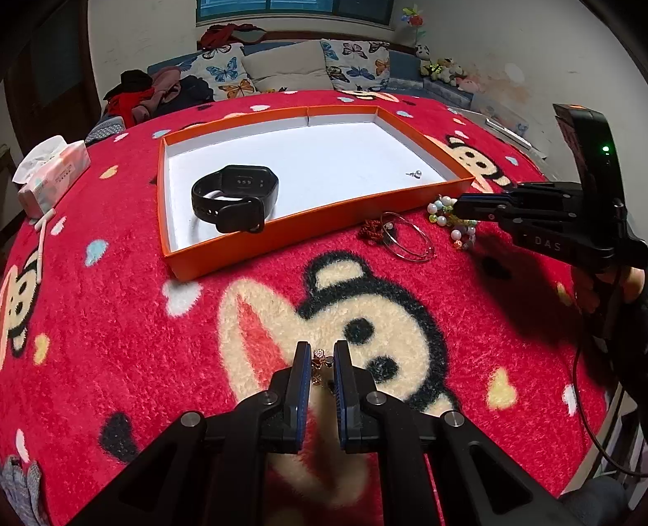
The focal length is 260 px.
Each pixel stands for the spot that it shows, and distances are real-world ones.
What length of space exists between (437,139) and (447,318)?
1.065 feet

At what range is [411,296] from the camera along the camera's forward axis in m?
0.167

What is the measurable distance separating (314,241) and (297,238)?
0.048ft

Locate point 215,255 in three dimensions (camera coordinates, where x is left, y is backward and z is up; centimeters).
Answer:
(6.8, -15.0, 0.5)

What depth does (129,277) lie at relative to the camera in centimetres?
15.2

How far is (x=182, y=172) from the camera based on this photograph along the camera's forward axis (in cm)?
22.5

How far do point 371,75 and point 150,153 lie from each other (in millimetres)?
1963

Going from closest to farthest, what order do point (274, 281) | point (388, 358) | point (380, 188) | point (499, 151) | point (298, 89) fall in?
1. point (388, 358)
2. point (274, 281)
3. point (380, 188)
4. point (499, 151)
5. point (298, 89)

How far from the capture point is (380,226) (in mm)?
199

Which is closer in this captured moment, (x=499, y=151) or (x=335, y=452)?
(x=335, y=452)

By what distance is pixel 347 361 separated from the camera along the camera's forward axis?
0.098 meters

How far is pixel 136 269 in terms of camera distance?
15.6 centimetres

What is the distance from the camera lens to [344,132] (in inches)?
12.13

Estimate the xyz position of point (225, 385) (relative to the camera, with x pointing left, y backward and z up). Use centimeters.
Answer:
(5.4, -12.0, -6.6)

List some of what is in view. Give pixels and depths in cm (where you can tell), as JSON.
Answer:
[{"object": "black wristband", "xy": [234, 197]}, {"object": "orange tray", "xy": [315, 224], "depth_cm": 17.6}, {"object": "small red trinket", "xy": [371, 231], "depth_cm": 19.2}, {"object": "tissue pack", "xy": [54, 177]}]

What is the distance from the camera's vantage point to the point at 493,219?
0.574ft

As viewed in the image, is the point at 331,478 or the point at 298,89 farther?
the point at 298,89

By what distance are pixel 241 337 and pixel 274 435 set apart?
0.276 ft
